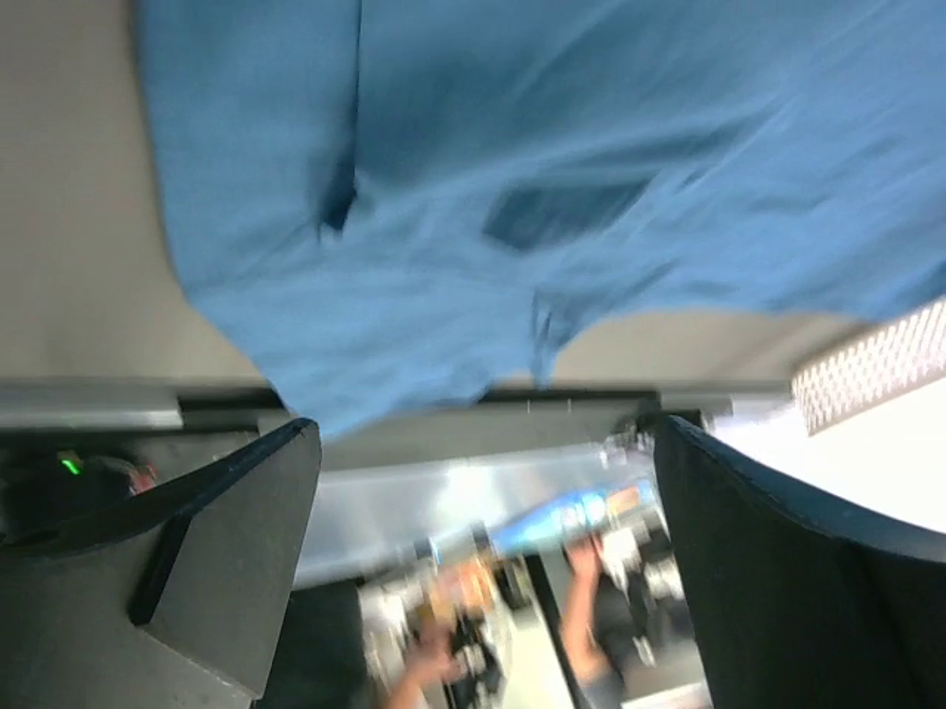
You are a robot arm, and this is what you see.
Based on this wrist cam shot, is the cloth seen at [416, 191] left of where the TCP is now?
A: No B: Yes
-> B
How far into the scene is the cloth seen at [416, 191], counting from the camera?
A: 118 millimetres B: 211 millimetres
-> B
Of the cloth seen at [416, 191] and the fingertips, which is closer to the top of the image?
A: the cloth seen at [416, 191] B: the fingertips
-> A
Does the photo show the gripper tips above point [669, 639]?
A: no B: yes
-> B
